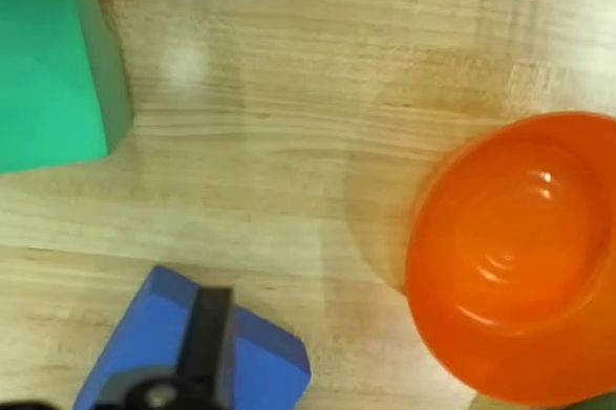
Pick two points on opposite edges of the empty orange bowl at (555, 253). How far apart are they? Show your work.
Physical span: about 11.8 cm
Edges: (505, 126), (609, 391)
Span in pixels = sqrt((609 - 505)^2 + (391 - 126)^2) = 285 px
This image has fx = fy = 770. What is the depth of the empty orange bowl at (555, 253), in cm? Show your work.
Distance from the camera = focal length * physical span / span in pixels = 770 * 11.8 / 285 = 31.9 cm
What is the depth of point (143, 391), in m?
0.113
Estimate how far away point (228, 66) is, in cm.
31.4
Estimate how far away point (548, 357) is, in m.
0.337
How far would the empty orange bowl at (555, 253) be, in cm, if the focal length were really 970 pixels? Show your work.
Distance from the camera = focal length * physical span / span in pixels = 970 * 11.8 / 285 = 40.2 cm
